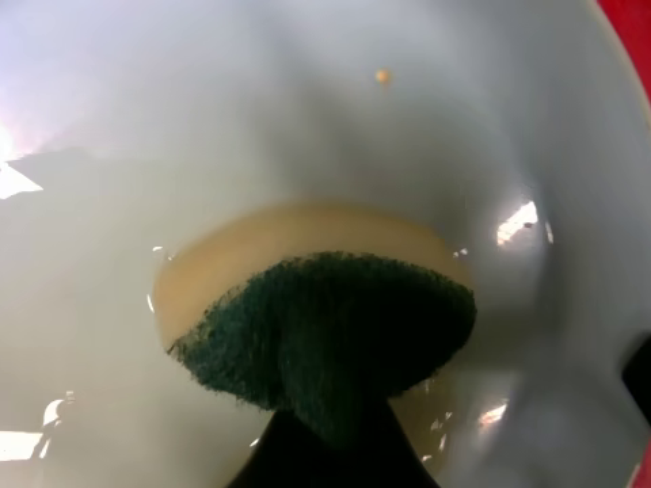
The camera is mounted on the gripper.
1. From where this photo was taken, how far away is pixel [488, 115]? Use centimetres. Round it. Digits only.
9
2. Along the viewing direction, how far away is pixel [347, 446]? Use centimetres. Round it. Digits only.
7
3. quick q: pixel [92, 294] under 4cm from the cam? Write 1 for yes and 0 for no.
0
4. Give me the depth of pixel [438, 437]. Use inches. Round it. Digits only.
4
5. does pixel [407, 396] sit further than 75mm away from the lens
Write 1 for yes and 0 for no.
1
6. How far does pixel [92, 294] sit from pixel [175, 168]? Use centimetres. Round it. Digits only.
3
